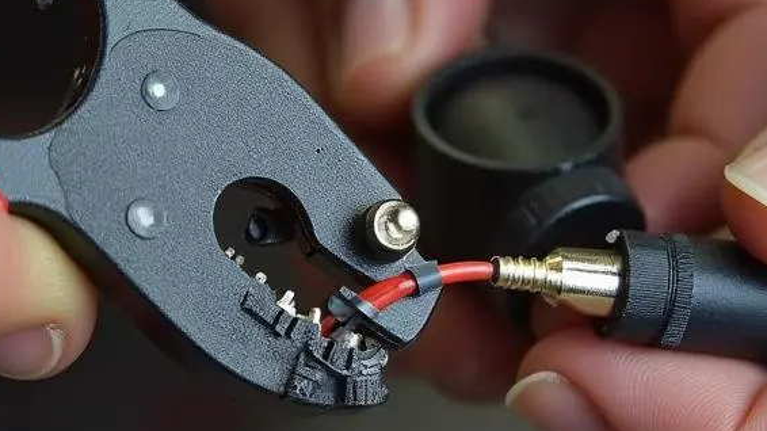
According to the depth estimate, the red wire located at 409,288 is 227 mm from the camera.
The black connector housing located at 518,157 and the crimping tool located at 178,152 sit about 43 mm from each other.
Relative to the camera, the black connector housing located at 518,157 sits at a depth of 248 mm.
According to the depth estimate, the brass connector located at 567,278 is 228 mm from the camera.
